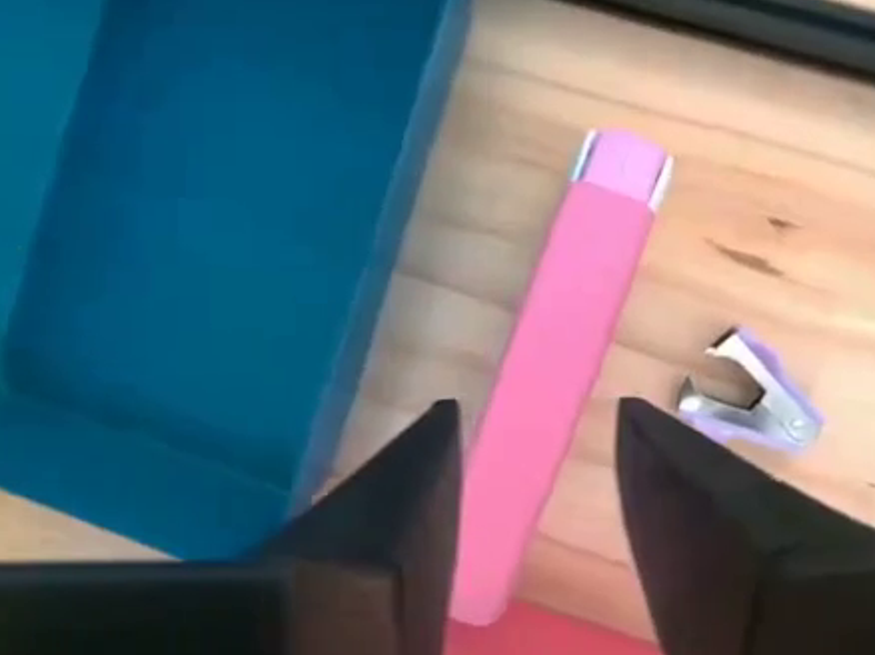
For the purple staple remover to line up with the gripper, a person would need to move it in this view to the left.
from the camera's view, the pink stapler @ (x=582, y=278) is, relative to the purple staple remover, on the left.
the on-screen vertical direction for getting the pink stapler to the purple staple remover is down
